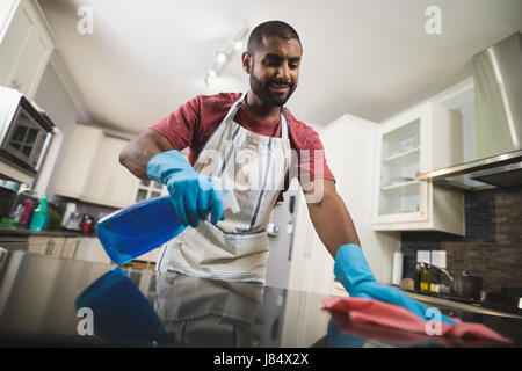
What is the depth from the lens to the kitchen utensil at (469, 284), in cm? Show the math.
Opposite edges: (467, 271), (467, 300)
Actual size across the line of sight ≈ 17.4 cm
Size in the image = 300 - 271 = 29 px
Focal length ≈ 290 px
Depth = focal length · actual size / size in the image = 290 · 17.4 / 29 = 174.0 cm
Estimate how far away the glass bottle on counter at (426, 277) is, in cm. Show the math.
Opposite edges: (426, 263), (425, 292)
Actual size across the line of sight ≈ 21.1 cm
Size in the image = √((426 - 425)² + (292 - 263)²) = 29 px
Depth = focal length · actual size / size in the image = 290 · 21.1 / 29 = 211.0 cm
